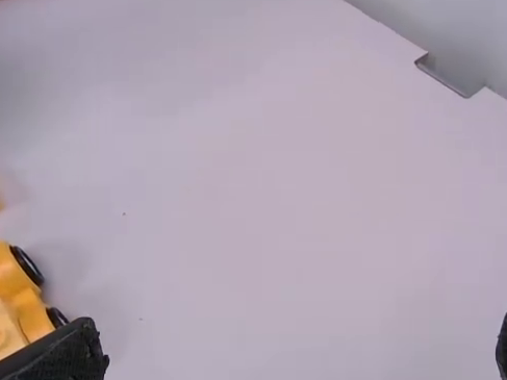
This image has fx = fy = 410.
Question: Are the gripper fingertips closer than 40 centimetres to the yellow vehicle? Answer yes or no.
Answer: yes

